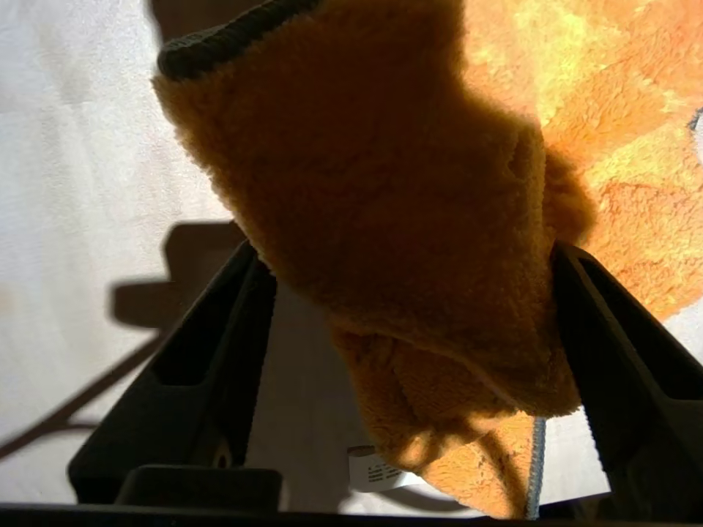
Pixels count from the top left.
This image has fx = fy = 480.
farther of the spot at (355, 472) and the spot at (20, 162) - the spot at (355, 472)
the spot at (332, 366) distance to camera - 18.2 cm
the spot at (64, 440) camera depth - 18.6 cm
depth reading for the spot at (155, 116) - 14.0 cm
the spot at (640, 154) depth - 13.5 cm
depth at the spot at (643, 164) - 13.5 cm
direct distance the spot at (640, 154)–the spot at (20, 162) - 18.0 cm
